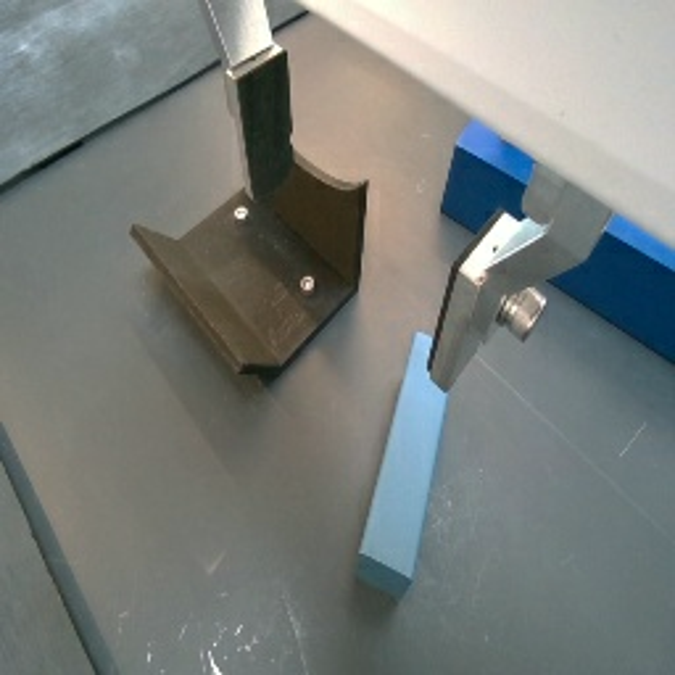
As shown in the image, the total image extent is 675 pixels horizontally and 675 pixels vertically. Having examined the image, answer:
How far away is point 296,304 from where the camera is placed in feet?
0.94

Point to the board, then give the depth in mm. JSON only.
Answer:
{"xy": [481, 188], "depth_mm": 305}

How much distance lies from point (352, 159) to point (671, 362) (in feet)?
0.88

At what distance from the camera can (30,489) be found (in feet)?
0.78

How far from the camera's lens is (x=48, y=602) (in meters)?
0.20

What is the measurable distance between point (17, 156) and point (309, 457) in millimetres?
319

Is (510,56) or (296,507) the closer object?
(510,56)

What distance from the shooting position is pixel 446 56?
69 mm

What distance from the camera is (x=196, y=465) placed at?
0.24 m

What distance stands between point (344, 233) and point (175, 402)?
13.7 cm

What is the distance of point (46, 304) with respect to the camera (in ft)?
0.97

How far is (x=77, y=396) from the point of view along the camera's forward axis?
0.862ft

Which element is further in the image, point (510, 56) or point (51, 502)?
point (51, 502)

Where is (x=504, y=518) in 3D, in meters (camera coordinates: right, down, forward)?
(0.100, 0.077, 0.233)

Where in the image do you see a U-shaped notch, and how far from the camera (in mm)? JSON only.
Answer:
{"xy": [264, 264], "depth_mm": 303}

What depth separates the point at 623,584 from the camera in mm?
219

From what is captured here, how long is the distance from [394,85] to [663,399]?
312 millimetres

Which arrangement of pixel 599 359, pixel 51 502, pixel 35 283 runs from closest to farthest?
1. pixel 51 502
2. pixel 599 359
3. pixel 35 283

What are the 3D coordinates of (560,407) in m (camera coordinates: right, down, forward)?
(0.149, 0.034, 0.264)
